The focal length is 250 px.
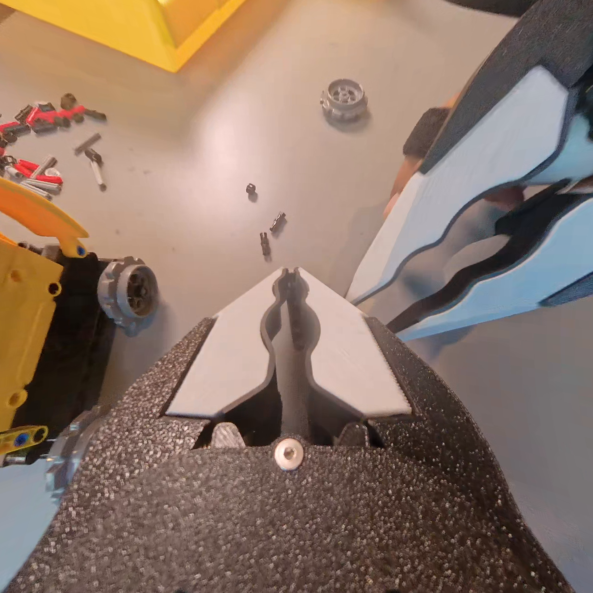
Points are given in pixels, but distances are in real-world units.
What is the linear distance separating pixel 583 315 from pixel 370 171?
178 millimetres

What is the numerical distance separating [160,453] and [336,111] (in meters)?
0.249

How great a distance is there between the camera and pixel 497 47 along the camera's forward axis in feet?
0.254

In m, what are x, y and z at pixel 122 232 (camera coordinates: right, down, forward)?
(-0.124, -0.046, 0.177)

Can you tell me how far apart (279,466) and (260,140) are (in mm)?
228

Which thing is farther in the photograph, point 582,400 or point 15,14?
point 15,14

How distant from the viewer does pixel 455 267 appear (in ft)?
0.456

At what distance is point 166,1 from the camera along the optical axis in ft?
0.574

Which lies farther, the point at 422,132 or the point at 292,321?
the point at 292,321

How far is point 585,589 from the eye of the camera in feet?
0.406

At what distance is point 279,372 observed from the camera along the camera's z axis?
0.152 m

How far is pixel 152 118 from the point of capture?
8.29 inches

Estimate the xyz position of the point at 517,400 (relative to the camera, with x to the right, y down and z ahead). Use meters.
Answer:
(0.134, 0.063, 0.151)

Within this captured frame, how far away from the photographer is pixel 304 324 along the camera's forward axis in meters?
0.159

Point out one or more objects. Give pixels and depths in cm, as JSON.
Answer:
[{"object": "desk", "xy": [199, 205], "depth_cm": 18.6}, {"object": "slim black rod", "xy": [293, 314], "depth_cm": 16.2}]

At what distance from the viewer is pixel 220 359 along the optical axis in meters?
0.078

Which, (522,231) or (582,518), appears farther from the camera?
(582,518)

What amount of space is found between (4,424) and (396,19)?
0.434 m
